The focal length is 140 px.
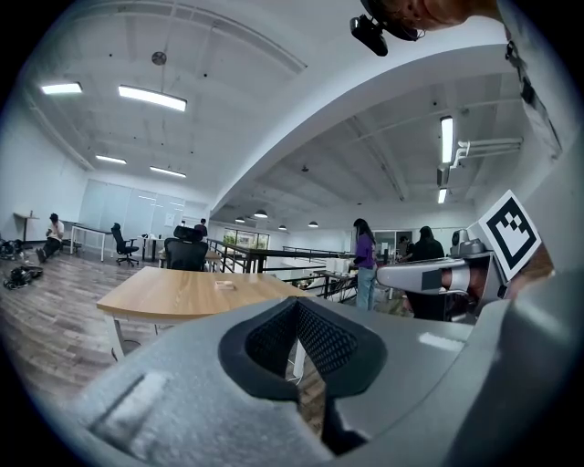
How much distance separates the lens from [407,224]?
4.88 metres

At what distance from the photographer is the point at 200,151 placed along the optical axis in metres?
3.49

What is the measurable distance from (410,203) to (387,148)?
3732 millimetres

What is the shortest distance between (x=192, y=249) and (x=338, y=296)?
2.74 metres

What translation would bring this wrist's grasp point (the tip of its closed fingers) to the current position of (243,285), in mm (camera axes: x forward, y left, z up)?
(854, 385, -363)

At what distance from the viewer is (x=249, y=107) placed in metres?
2.06

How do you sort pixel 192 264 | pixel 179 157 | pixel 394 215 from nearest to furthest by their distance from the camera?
pixel 192 264 → pixel 179 157 → pixel 394 215

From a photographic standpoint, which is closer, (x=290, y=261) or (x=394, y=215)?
(x=394, y=215)

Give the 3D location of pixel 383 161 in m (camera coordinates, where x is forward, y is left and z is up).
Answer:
(2.833, -2.222, 1.700)

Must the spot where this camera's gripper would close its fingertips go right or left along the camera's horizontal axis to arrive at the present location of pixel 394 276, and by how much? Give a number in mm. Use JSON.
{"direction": "right", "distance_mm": 110}

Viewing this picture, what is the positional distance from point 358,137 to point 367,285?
8.906ft

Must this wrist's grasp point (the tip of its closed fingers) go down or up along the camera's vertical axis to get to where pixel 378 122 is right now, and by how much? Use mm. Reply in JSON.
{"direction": "up", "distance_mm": 2025}

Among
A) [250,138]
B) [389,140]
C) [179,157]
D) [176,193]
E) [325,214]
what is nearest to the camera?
[389,140]

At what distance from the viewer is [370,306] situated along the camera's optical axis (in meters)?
1.65

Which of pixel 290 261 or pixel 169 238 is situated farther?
pixel 290 261

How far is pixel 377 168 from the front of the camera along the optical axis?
3512mm

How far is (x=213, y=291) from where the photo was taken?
751 mm

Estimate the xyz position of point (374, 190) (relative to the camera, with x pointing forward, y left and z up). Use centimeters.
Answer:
(487.7, -320.7, 160.9)

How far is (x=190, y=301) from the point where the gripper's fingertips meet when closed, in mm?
745

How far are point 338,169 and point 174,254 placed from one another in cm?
446.2

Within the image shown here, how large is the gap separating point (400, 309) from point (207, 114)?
5690mm

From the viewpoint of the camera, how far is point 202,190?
5045 millimetres

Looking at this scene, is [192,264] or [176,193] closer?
[192,264]

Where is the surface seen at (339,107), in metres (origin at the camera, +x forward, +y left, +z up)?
(0.803, -0.351, 0.935)

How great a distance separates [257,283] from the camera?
1.09 metres

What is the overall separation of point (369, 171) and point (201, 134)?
493.5 cm

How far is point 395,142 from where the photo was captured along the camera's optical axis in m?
2.24
